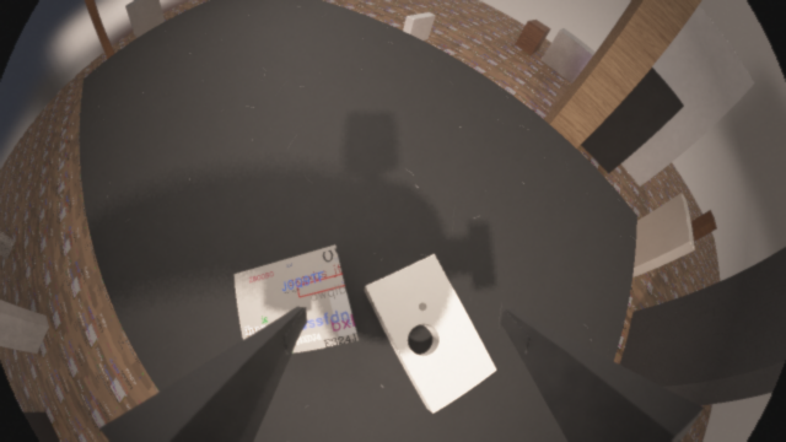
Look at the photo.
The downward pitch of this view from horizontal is 63 degrees.
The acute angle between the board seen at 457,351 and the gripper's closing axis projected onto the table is 62 degrees.
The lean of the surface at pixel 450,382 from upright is 90 degrees.
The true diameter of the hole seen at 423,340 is 2 cm.
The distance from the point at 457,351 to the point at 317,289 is 10 cm.
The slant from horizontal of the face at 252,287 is 16 degrees.
